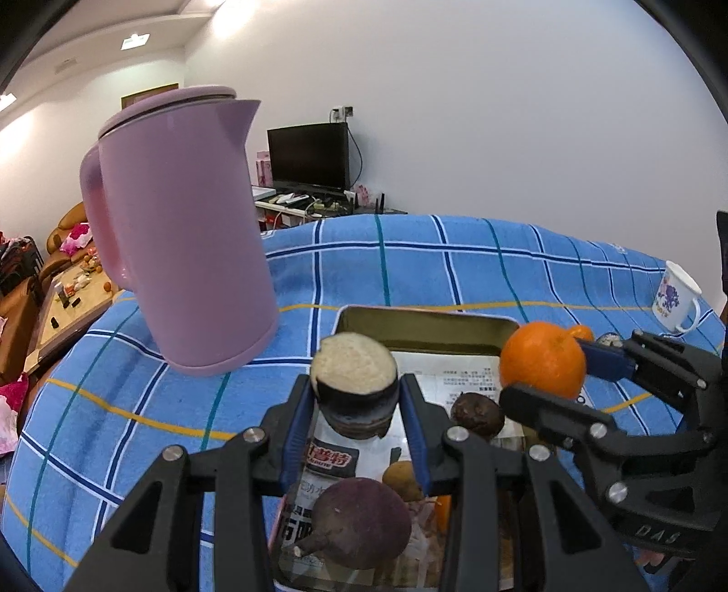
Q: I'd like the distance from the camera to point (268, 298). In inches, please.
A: about 9.9 inches
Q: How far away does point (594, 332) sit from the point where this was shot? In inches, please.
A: about 9.9 inches
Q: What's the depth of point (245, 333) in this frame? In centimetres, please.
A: about 22.6 centimetres
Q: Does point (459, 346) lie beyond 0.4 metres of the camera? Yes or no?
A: no
